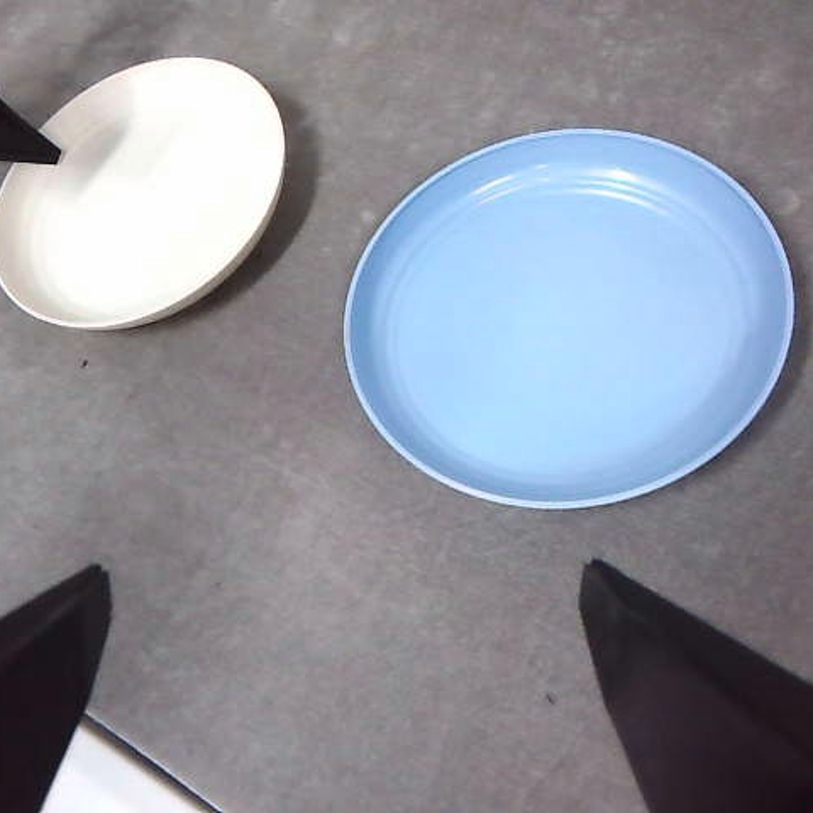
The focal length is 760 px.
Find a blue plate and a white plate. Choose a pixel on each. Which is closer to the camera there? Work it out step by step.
Blue plate: at (571, 309), depth ≈ 37.3 cm
White plate: at (156, 202), depth ≈ 48.6 cm
Comparison: 37.3 < 48.6
Closer: blue plate
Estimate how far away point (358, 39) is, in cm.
49.8
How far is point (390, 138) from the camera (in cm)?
45.7
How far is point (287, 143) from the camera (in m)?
0.482
